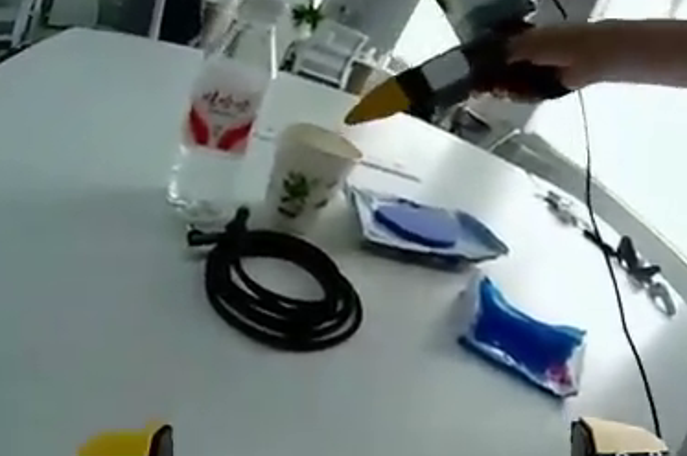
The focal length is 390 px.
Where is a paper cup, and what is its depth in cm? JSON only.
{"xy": [315, 159], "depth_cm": 29.1}
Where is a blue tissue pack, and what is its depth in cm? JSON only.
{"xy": [529, 348], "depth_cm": 32.9}
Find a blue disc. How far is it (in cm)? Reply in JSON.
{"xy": [435, 228], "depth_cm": 44.8}
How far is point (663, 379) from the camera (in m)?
0.475
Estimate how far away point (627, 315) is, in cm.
62.8
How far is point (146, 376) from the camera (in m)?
0.168
